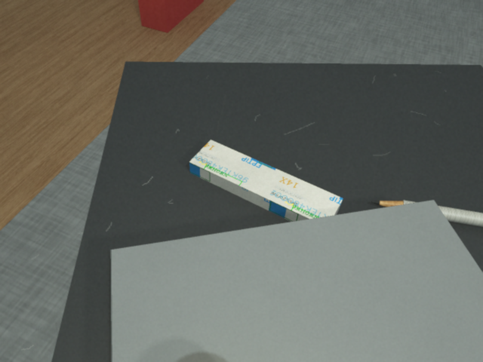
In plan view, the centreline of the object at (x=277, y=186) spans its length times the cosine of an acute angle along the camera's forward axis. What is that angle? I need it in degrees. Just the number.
63
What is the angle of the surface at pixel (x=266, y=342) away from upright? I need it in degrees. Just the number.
90
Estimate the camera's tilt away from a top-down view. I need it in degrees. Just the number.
42
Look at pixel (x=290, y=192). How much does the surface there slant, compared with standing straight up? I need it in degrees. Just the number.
90
